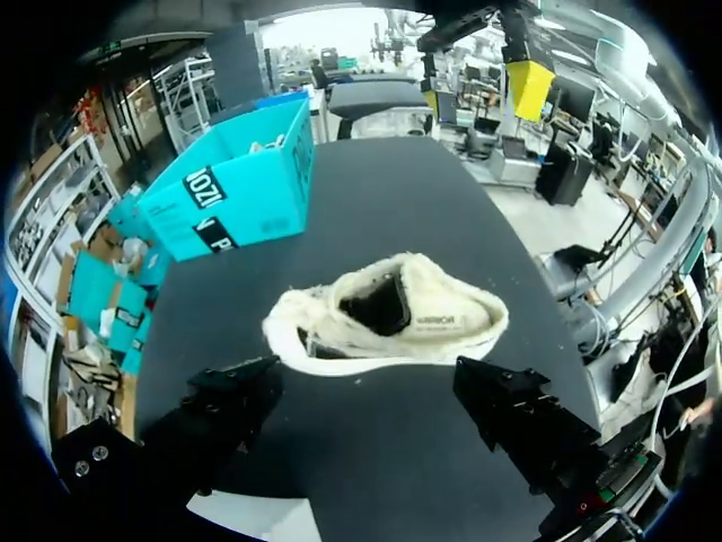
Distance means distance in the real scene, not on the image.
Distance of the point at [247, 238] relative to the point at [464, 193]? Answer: 42.4 cm
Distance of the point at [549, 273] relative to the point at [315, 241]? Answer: 99.7 cm
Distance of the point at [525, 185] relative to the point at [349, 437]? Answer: 227.1 cm
